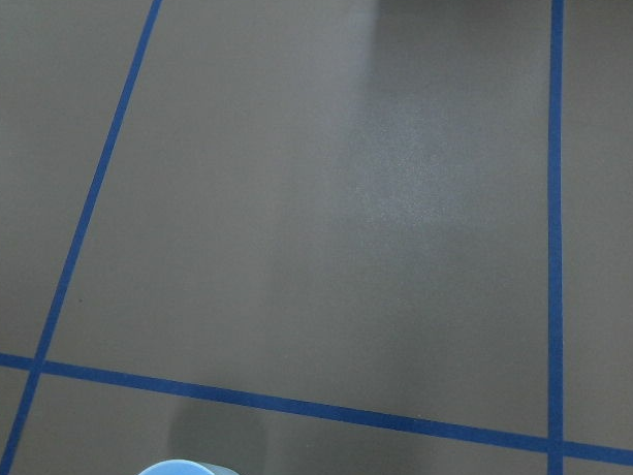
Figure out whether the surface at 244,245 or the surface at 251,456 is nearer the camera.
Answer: the surface at 251,456
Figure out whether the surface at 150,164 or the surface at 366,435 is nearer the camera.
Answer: the surface at 366,435
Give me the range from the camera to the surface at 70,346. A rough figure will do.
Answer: 388 mm
